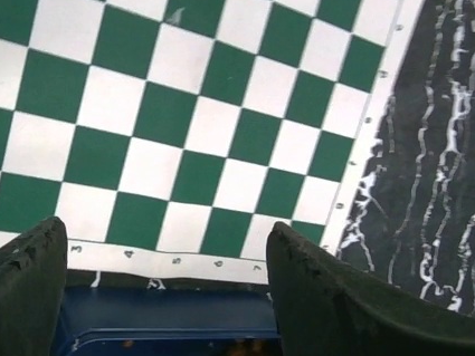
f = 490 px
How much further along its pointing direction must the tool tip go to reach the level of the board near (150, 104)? About 149 millimetres.
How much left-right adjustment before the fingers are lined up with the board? 12 millimetres to the left.
